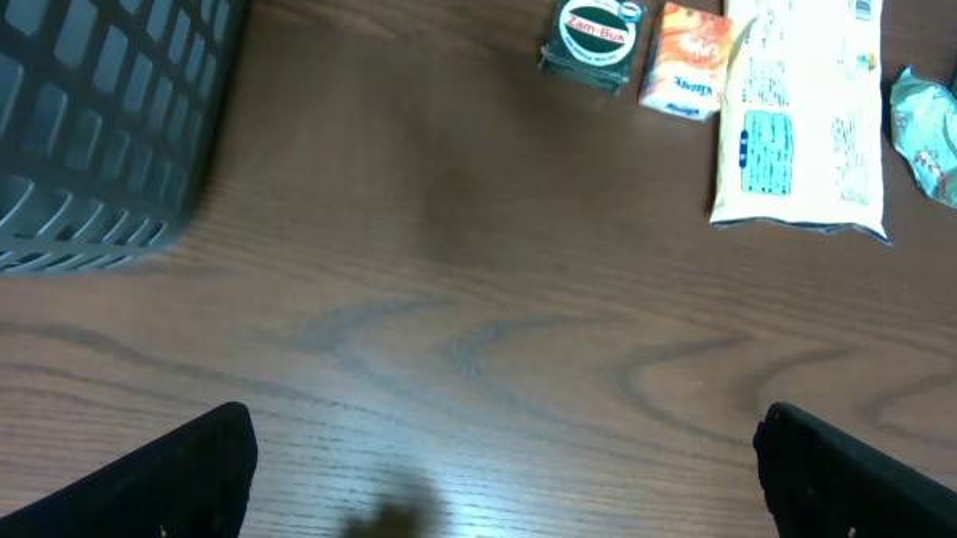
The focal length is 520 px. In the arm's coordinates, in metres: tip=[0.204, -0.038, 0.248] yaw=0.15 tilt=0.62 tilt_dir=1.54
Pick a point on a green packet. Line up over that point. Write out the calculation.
Green packet: at (588, 52)
Spot straight below the gripper: (448, 360)
Offset right in the picture ≈ 0.090 m
Offset up in the picture ≈ 0.212 m
Picture right, in the arm's axes = (cos(yaw), sin(yaw)) = (cos(0.15), sin(0.15)) = (0.989, 0.149)
Picture up, in the arm's axes = (-sin(yaw), cos(yaw)) = (-0.149, 0.989)
Move = offset right × picture right + offset up × picture up = 0.090 × (0.989, 0.149) + 0.212 × (-0.149, 0.989) = (0.057, 0.223) m
Goal = tip + move = (0.204, -0.038) + (0.057, 0.223) = (0.261, 0.185) m
Length of the move = √(0.057² + 0.223²) = 0.230 m
Already lined up (within 0.02 m)? 0.230 ≥ 0.02, so no
